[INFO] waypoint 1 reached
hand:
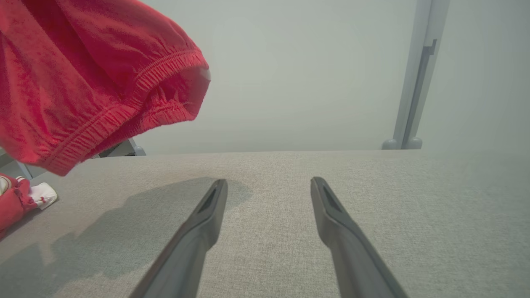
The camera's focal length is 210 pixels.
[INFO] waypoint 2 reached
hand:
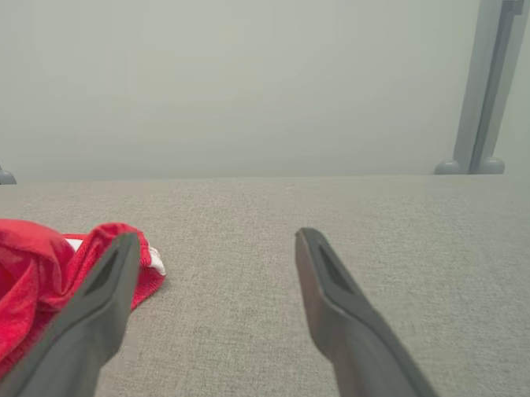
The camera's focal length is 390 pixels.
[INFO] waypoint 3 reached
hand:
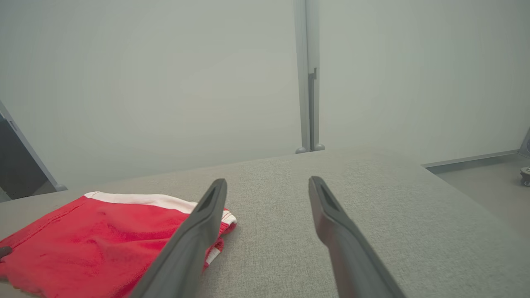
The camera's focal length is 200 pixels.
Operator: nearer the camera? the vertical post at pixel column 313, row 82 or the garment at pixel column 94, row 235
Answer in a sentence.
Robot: Pretty sure it's the garment.
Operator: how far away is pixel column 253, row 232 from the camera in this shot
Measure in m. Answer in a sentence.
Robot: The depth is 0.262 metres.
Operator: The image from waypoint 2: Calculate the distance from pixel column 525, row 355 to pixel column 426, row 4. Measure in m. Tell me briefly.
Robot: Estimated: 0.493 metres.
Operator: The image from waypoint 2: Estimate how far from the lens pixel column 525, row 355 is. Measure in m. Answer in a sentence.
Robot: The depth is 0.244 metres.
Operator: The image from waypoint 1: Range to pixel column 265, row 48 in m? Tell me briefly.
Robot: Somewhere near 0.543 metres.
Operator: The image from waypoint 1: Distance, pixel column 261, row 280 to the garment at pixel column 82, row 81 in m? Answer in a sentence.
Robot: My estimate is 0.225 metres.
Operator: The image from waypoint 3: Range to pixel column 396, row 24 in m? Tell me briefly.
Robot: Close to 0.581 metres.
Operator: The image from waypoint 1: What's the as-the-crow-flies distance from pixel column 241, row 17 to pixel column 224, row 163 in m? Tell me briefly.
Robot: ~0.378 metres
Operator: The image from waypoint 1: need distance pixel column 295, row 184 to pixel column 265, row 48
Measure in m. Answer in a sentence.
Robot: They're about 0.400 metres apart.
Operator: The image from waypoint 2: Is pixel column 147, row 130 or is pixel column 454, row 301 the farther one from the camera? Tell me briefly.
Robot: Farther: pixel column 147, row 130
